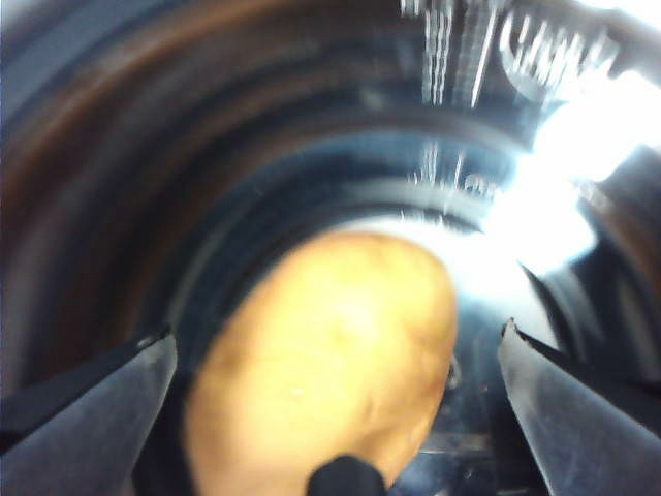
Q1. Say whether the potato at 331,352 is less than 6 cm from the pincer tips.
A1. yes

